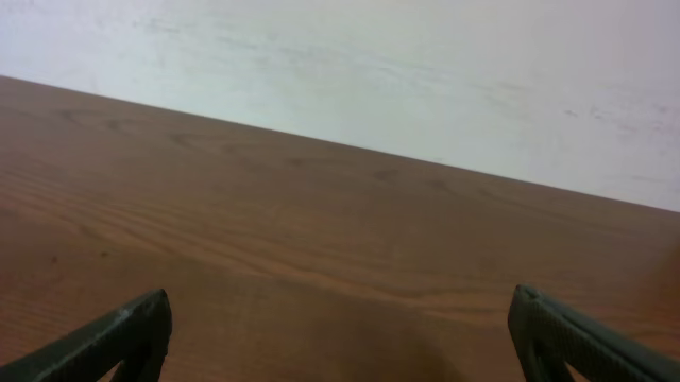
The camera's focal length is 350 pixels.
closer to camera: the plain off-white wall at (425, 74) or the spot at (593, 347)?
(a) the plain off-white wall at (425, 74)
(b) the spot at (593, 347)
b
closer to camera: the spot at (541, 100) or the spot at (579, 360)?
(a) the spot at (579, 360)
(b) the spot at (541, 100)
a
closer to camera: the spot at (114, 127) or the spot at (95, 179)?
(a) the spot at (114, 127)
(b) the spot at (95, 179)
b
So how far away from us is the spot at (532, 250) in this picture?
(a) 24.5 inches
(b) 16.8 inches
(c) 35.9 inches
b
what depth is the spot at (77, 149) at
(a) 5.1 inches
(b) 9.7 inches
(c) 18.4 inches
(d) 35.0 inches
c
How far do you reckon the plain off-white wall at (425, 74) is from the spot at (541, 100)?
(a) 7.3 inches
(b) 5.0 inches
a
